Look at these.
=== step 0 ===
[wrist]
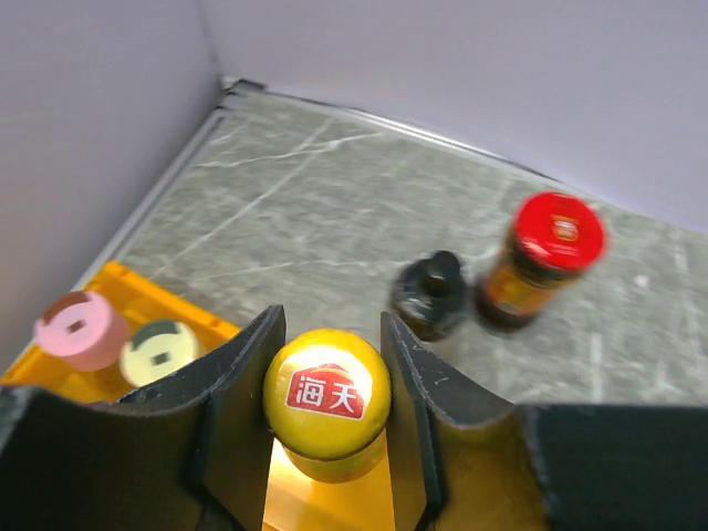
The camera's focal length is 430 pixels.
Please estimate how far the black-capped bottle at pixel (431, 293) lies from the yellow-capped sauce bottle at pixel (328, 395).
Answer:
19.6 cm
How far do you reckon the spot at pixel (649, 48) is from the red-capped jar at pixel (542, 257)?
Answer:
22.6 cm
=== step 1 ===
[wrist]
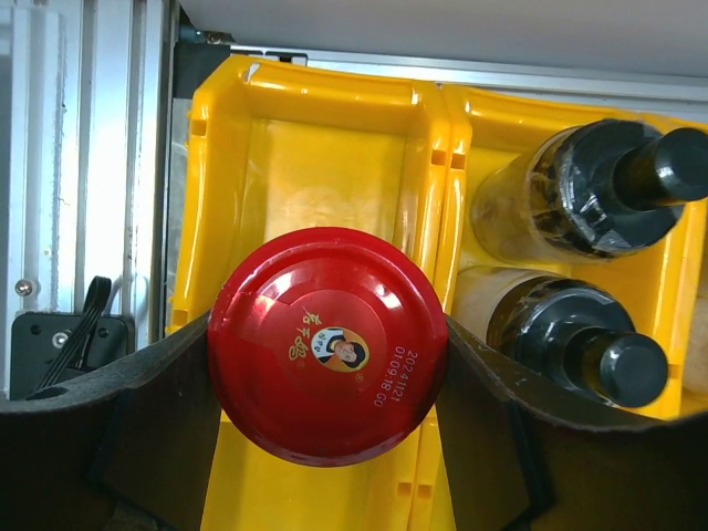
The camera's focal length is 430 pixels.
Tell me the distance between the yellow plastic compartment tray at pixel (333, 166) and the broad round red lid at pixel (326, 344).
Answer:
18.4 cm
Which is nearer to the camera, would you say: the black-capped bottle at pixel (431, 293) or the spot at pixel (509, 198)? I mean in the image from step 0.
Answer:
The black-capped bottle at pixel (431, 293)
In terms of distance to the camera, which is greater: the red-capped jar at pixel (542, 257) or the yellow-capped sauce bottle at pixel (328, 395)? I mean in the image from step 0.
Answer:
The red-capped jar
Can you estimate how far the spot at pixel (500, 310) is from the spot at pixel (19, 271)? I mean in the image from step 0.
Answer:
43.2 cm
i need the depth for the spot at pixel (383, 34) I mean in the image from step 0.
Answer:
45.1 cm
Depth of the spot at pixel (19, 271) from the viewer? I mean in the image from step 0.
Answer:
38.7 cm
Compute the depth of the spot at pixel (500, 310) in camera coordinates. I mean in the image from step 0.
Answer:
37.7 cm
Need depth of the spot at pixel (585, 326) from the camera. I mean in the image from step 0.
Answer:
41.7 cm
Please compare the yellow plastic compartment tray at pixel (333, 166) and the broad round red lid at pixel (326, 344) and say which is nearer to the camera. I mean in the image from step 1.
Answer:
The broad round red lid
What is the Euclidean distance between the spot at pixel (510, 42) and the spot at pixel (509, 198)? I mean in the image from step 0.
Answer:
16.1 cm
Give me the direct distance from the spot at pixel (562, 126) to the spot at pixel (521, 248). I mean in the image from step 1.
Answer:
7.5 cm
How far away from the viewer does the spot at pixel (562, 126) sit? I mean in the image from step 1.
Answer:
23.9 cm
